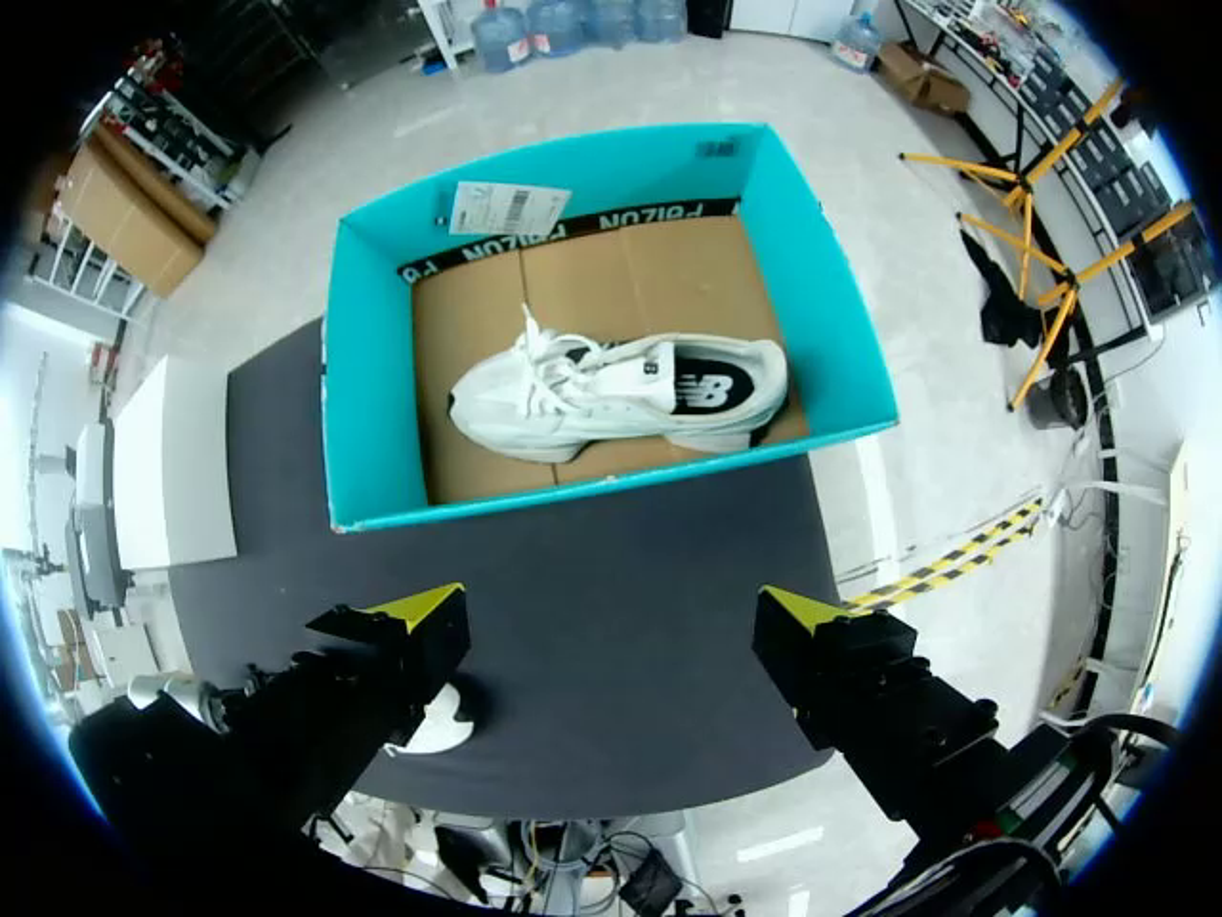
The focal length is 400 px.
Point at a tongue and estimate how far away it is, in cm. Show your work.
Pixel: (642, 377)
Opposite edges: (594, 377), (673, 377)
Apparent size = 673 − 594 = 79 px
Physical size ≈ 5.8 cm
Depth = focal length × physical size ÷ apparent size = 400 × 5.8 ÷ 79 = 29.4 cm
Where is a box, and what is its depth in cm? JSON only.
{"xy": [694, 228], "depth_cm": 39.8}
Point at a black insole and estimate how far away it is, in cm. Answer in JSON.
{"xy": [711, 386], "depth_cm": 33.9}
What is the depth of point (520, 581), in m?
0.38
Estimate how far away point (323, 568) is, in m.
0.40
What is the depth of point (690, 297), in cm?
39.1
